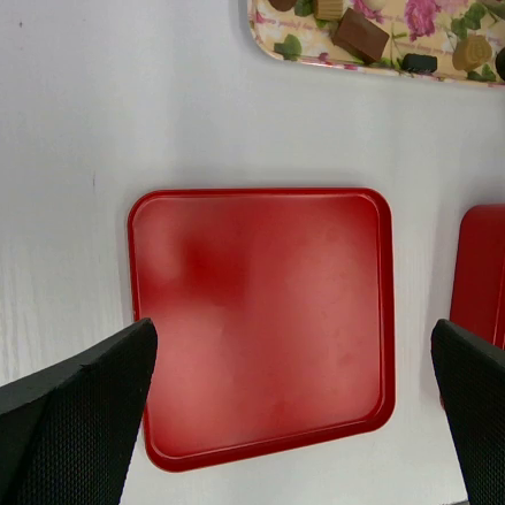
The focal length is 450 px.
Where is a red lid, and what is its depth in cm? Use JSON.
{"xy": [262, 287], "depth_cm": 31.7}
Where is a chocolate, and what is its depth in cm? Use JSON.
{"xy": [360, 37], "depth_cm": 30.8}
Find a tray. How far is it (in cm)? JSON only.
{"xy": [429, 28], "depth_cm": 34.2}
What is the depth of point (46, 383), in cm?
9.3
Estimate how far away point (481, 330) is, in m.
0.344
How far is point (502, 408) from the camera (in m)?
0.100
